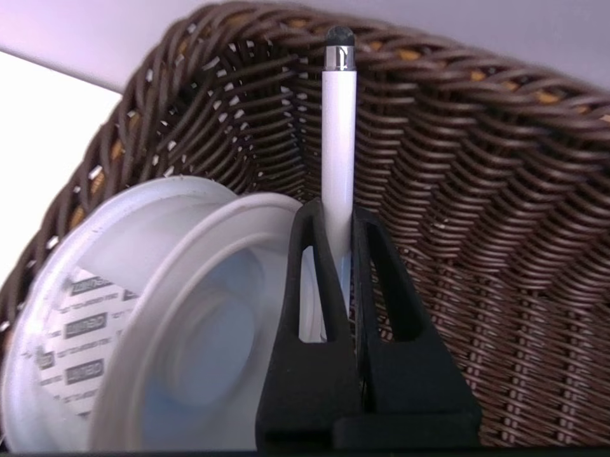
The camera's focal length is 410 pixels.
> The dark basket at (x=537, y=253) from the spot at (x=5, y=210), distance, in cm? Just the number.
27.5
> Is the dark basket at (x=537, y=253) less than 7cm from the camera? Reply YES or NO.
NO
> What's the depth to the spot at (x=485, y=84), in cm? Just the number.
11.6
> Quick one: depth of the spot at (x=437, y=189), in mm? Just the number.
160
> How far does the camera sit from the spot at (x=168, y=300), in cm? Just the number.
9.5
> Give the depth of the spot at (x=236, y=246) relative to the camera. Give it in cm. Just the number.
10.9
